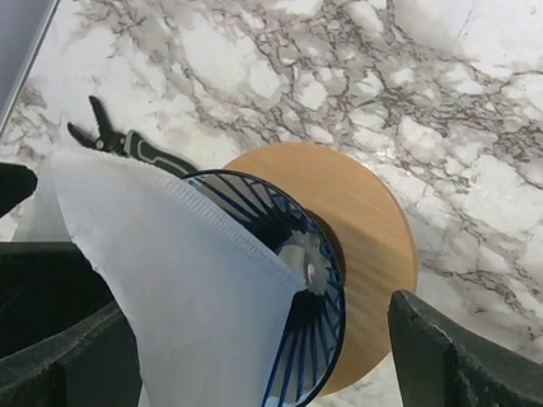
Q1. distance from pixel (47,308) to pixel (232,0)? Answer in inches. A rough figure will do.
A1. 14 in.

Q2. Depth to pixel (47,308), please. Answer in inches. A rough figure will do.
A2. 6 in.

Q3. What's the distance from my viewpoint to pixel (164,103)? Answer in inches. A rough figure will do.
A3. 18 in.

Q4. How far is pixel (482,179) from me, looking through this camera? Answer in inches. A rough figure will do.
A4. 13 in.

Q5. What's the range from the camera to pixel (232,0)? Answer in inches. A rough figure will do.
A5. 17 in.

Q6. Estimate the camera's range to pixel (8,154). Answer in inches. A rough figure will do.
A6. 21 in.

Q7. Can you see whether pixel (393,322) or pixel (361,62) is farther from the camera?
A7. Pixel (361,62).

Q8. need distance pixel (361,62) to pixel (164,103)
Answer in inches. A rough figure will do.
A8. 7 in.

